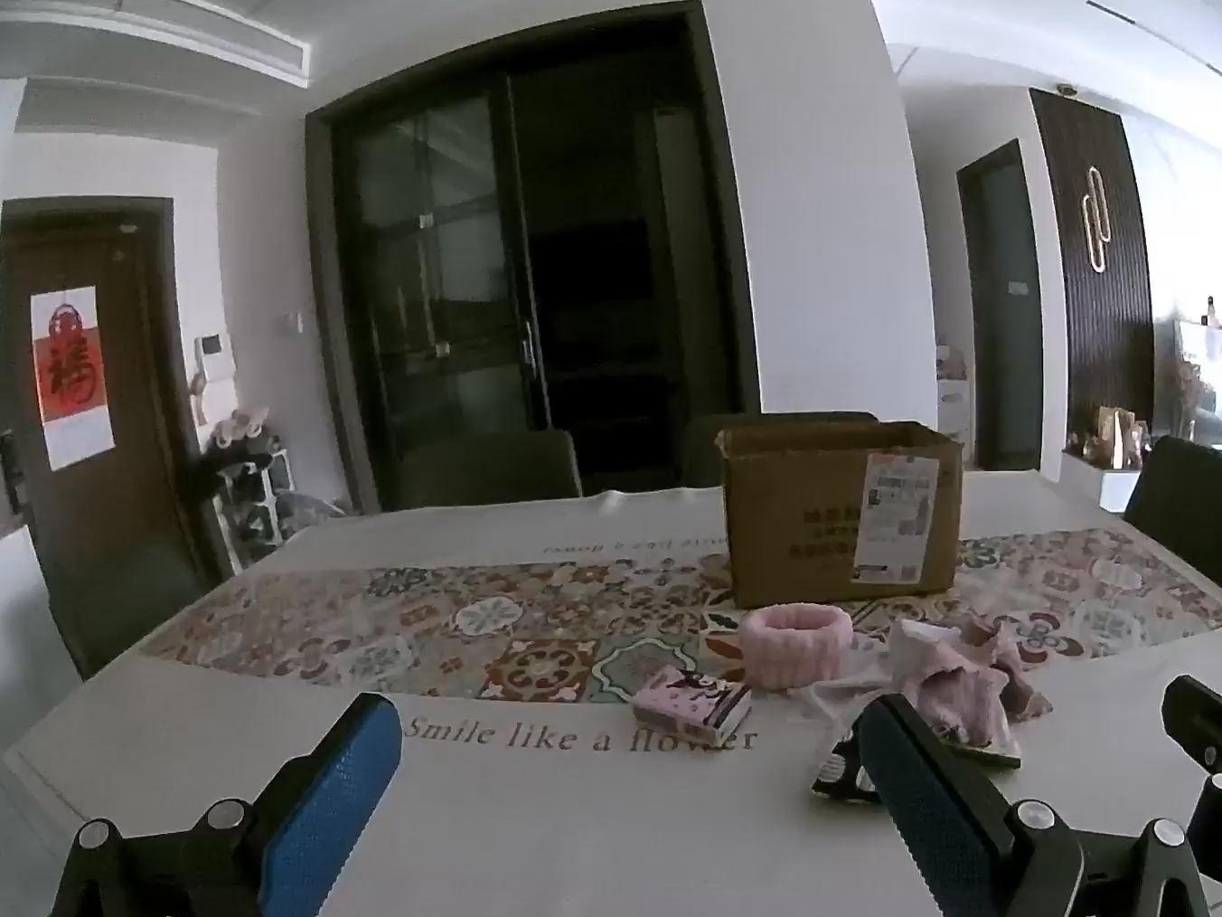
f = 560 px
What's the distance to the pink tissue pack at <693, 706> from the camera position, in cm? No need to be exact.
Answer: 37
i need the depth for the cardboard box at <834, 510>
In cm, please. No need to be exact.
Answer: 48
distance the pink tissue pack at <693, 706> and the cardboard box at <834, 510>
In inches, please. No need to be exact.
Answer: 9
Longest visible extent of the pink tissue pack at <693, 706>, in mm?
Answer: 75
